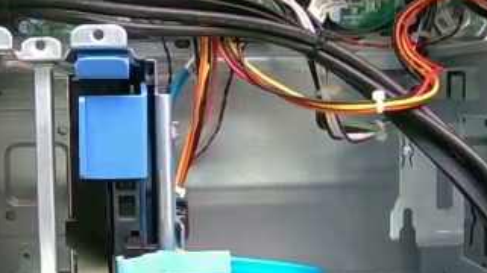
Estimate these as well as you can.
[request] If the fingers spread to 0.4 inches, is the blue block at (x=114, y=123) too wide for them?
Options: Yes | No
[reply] Yes
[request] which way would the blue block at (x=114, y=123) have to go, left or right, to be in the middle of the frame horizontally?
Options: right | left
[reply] right
